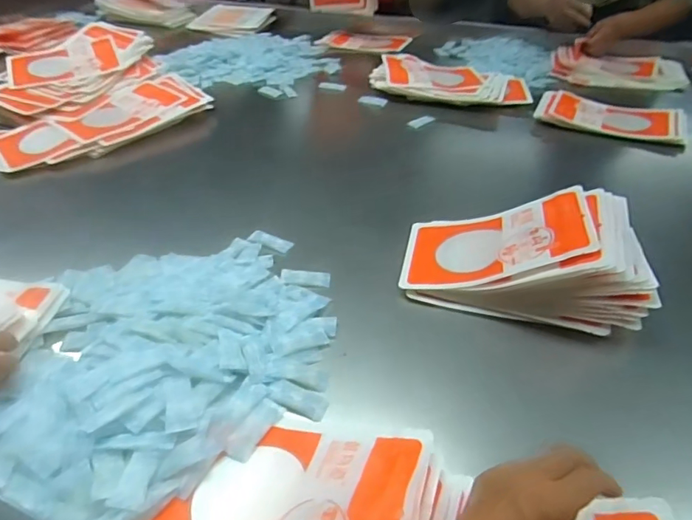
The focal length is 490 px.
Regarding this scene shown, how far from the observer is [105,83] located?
3.719ft

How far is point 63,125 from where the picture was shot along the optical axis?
1012 millimetres

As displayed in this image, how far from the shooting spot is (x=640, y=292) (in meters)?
0.533

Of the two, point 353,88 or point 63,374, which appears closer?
point 63,374

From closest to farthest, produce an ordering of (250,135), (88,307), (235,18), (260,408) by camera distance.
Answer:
(260,408) < (88,307) < (250,135) < (235,18)

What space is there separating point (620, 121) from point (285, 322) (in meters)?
0.858

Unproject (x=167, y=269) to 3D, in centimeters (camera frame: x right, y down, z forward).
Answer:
(-23.6, 1.3, 64.9)

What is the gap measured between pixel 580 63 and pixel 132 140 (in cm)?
112.2

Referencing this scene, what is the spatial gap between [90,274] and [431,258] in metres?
0.474

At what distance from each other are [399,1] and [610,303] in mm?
1371

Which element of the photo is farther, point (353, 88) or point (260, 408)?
point (353, 88)

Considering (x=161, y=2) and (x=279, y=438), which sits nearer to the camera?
(x=279, y=438)

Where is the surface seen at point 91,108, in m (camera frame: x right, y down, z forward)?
(-0.554, -0.330, 1.069)

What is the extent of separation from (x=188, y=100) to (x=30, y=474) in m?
0.845

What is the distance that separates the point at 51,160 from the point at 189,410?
2.285 feet

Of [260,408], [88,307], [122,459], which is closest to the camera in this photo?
[122,459]

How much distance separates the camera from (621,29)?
4.046ft

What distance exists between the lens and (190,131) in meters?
1.075

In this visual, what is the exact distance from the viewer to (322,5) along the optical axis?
4.879 ft

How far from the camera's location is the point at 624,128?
0.992m

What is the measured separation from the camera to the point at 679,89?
1.189 meters

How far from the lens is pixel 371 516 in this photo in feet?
1.238

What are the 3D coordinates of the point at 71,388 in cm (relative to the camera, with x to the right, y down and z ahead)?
(-27.3, 12.8, 49.0)
